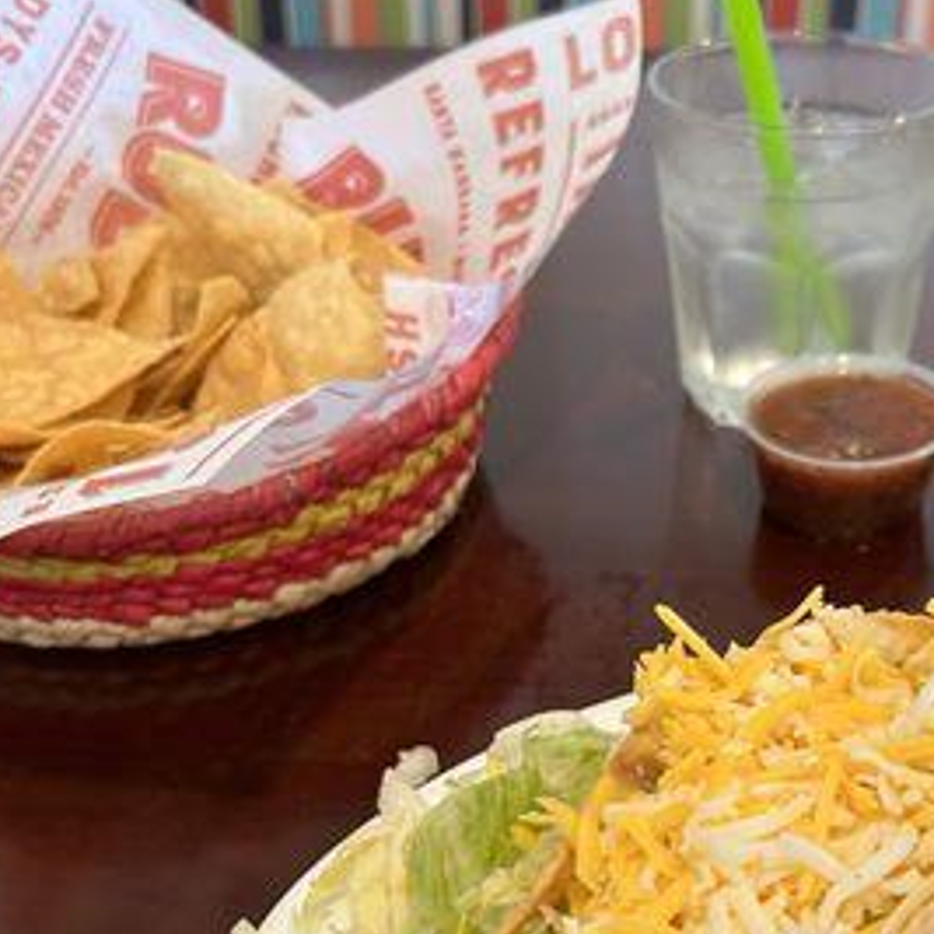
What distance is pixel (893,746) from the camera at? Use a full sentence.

Judging by eye, pixel (893,746) is 586 millimetres from the camera.

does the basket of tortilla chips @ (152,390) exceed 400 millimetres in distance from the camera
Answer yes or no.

yes

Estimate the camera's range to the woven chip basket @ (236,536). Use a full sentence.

The woven chip basket @ (236,536) lies at roughly 701 millimetres from the camera.

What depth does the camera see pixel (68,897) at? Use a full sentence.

From the viewpoint of this photo, pixel (68,897) is 658 millimetres away.

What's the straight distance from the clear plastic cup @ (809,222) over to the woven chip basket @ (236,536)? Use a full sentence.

Taking depth into account, the clear plastic cup @ (809,222) and the woven chip basket @ (236,536) are 217 millimetres apart.

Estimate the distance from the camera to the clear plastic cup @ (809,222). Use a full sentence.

The image puts the clear plastic cup @ (809,222) at a depth of 813 millimetres.

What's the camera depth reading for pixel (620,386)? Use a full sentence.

The distance between the lens and pixel (620,386) is 849 millimetres.

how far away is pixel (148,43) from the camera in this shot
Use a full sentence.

The camera sees pixel (148,43) at a depth of 819 millimetres.

